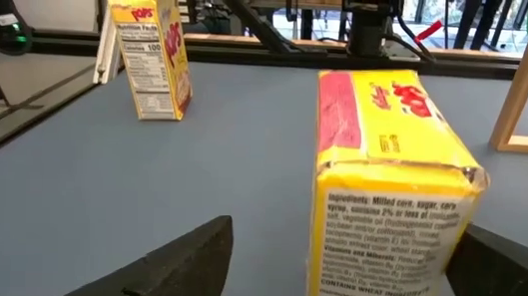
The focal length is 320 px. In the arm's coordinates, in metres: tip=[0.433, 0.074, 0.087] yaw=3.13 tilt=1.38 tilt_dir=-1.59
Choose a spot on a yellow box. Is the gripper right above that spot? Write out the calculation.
Yellow box: at (403, 179)
Where the gripper would land: (343, 230)
Error right in the image ≈ 0.010 m
Error up in the image ≈ -0.018 m (measured parallel to the ground, though from here the point appears above the landing spot)
Image right, in the arm's axes = (cos(yaw), sin(yaw)) = (cos(3.13), sin(3.13)) = (-1.000, 0.012)
Image up, in the arm's axes = (-sin(yaw), cos(yaw)) = (-0.012, -1.000)
Move = error right * image right + error up * image up = 0.010 * (-1.000, 0.012) + (-0.018) * (-0.012, -1.000) = (-0.010, 0.018) m
Goal = tip + move = (0.433, 0.074) + (-0.010, 0.018) = (0.423, 0.092) m
Distance to move = sqrt((-0.010)^2 + 0.018^2) = 0.021 m
Lined up (within 0.02 m)? 0.021 >= 0.02, so no
